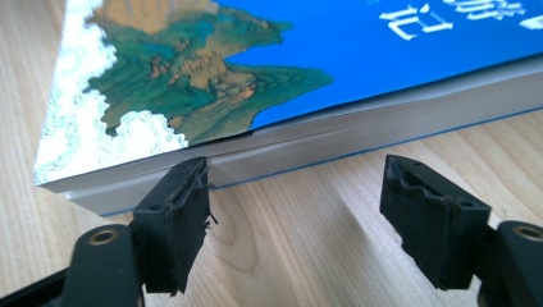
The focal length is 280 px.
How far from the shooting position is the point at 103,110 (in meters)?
0.114

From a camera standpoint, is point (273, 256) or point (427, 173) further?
point (273, 256)

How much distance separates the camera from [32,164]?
132 mm

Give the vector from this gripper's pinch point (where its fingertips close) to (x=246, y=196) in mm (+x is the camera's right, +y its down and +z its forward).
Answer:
(-20, 13, 12)

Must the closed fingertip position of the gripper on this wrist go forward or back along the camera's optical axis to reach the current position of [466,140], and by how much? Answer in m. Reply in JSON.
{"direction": "forward", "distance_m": 0.023}

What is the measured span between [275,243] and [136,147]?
0.067 m

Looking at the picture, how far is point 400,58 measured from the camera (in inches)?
4.63

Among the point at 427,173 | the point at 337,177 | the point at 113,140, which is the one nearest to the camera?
the point at 427,173

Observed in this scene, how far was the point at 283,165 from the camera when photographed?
4.93 inches

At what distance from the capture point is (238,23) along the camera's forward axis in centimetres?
14.0

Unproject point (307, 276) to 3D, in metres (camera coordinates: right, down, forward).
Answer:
(0.015, 0.049, 0.110)

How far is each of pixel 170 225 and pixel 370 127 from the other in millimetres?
90

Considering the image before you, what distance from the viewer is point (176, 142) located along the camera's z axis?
0.105 m

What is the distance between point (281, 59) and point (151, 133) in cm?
6.3

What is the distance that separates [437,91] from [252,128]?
76 millimetres

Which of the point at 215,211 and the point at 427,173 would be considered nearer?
the point at 427,173

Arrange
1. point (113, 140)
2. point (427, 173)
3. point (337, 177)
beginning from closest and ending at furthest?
point (427, 173) < point (113, 140) < point (337, 177)

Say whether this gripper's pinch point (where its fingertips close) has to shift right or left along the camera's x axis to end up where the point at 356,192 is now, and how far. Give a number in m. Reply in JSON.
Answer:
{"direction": "right", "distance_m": 0.029}

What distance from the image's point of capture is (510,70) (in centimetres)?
11.5

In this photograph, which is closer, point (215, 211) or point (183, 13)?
point (215, 211)

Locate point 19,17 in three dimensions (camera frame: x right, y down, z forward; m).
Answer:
(-0.159, -0.086, 0.175)

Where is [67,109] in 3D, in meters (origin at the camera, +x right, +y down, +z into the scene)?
(-0.085, -0.018, 0.115)

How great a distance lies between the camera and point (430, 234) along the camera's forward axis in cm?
6.9

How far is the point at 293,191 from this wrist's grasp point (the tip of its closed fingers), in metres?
0.016

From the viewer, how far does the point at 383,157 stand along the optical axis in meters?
0.131

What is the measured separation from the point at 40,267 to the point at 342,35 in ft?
0.535

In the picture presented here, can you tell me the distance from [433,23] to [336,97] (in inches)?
2.65
